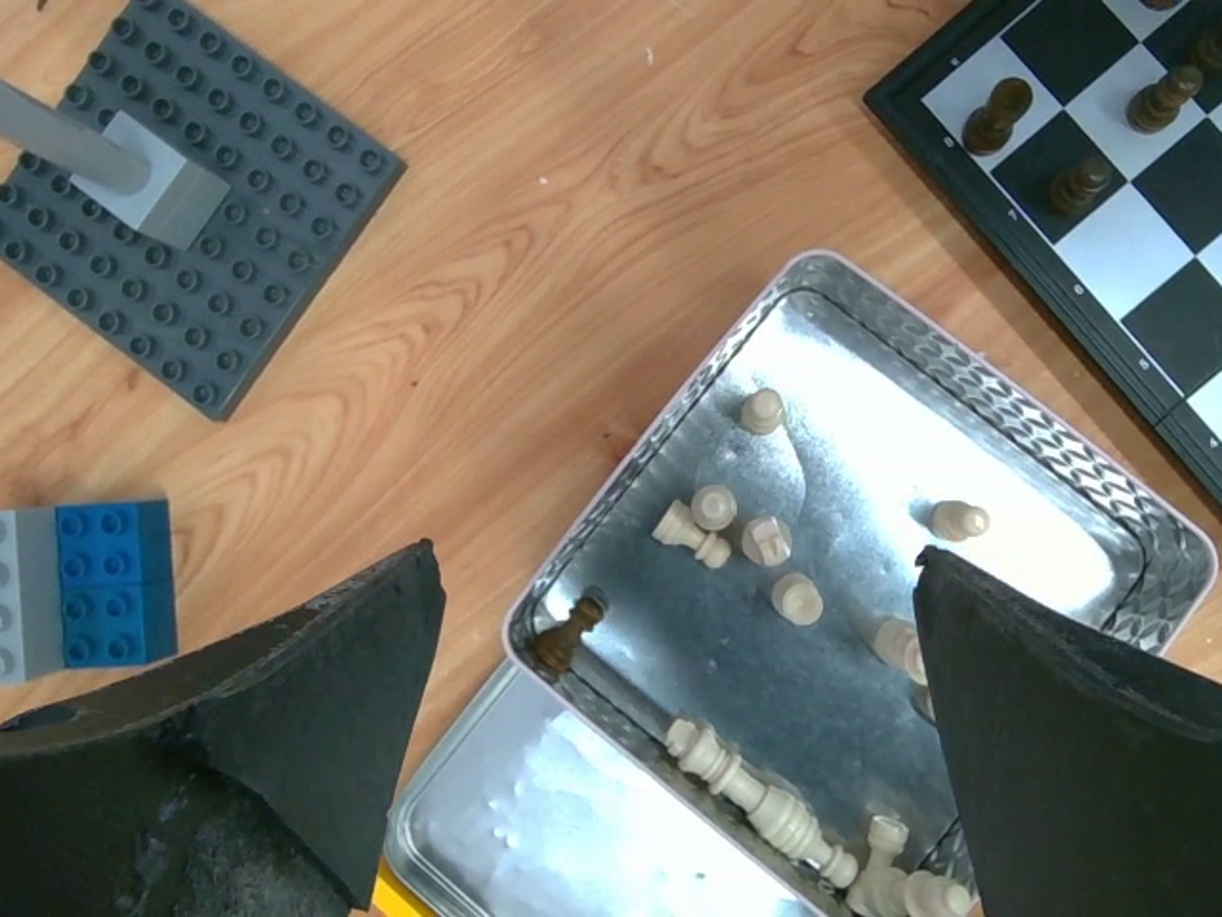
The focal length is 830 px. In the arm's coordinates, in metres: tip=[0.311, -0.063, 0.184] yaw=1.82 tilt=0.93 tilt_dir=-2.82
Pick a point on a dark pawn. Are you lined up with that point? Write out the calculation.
Dark pawn: pixel (993, 119)
Where the gripper would land if lowered straight down: (716, 530)
Gap right in the picture: about 0.091 m
Gap up in the picture: about 0.139 m
Picture right, in the arm's axes = (cos(yaw), sin(yaw)) = (cos(1.82), sin(1.82)) = (-0.247, 0.969)
Picture up, in the arm's axes = (-sin(yaw), cos(yaw)) = (-0.969, -0.247)
Move = gap right * picture right + gap up * picture up = 0.091 * (-0.247, 0.969) + 0.139 * (-0.969, -0.247) = (-0.157, 0.054) m
New position = tip + move = (0.311, -0.063) + (-0.157, 0.054) = (0.154, -0.009) m
Length of the move = sqrt((-0.157)^2 + 0.054^2) = 0.166 m
Lined up (within 0.02 m)? 0.166 >= 0.02, so no
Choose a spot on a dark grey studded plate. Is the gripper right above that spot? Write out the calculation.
Dark grey studded plate: pixel (201, 306)
Where the gripper would land if lowered straight down: (716, 530)
Gap right in the picture: about -0.207 m
Gap up in the picture: about 0.085 m
Picture right, in the arm's axes = (cos(yaw), sin(yaw)) = (cos(1.82), sin(1.82)) = (-0.247, 0.969)
Picture up, in the arm's axes = (-sin(yaw), cos(yaw)) = (-0.969, -0.247)
Move = gap right * picture right + gap up * picture up = -0.207 * (-0.247, 0.969) + 0.085 * (-0.969, -0.247) = (-0.031, -0.222) m
New position = tip + move = (0.311, -0.063) + (-0.031, -0.222) = (0.280, -0.285) m
Length of the move = sqrt((-0.031)^2 + (-0.222)^2) = 0.224 m
Lined up (within 0.02 m)? 0.224 >= 0.02, so no
